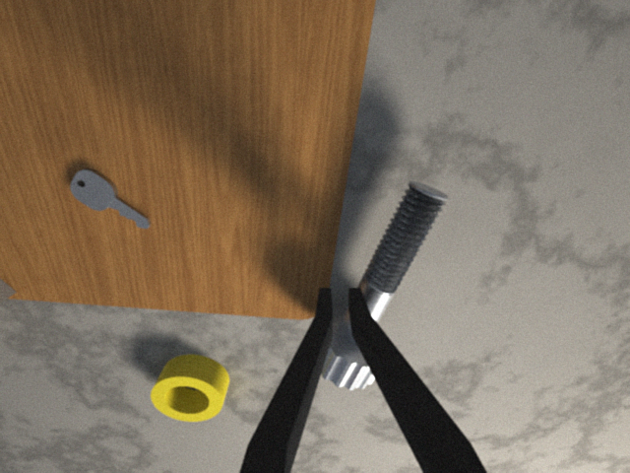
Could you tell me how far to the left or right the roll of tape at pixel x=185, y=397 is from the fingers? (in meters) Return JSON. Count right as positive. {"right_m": -0.116}
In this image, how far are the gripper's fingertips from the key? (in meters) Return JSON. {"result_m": 0.139}
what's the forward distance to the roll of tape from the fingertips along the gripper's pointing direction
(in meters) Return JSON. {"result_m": 0.024}
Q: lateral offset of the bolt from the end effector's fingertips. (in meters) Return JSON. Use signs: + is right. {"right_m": 0.022}
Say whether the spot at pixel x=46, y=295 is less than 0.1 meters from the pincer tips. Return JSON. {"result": false}
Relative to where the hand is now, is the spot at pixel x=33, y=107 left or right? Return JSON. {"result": "left"}
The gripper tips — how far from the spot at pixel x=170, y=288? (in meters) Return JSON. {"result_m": 0.112}
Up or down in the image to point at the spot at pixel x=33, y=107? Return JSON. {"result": "up"}
